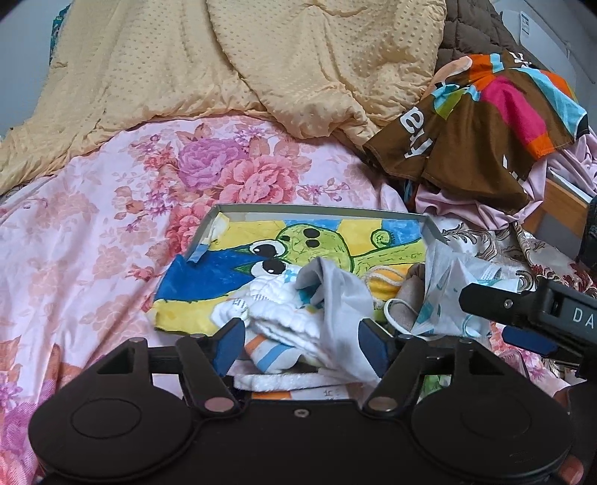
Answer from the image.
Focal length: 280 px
- When you look at this picture and think about how far things are from the camera, which would you say is nearer, the brown garment at (474, 123) or the grey-white cloth at (336, 295)?
- the grey-white cloth
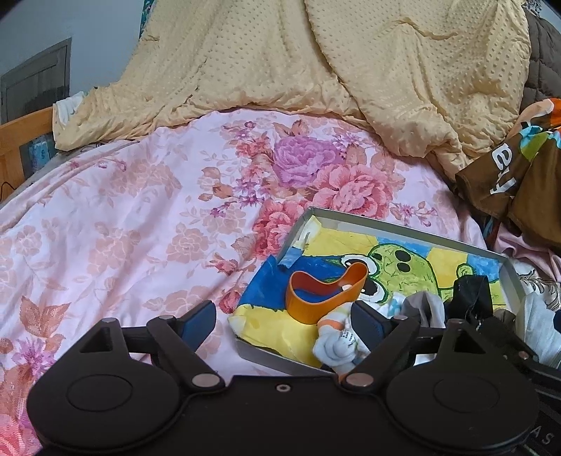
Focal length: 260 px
- When you look at this picture and think about how far things are from the camera, which would you say is nearer, the floral bedsheet at (140, 218) or the shallow grey tray at (403, 231)?
- the floral bedsheet
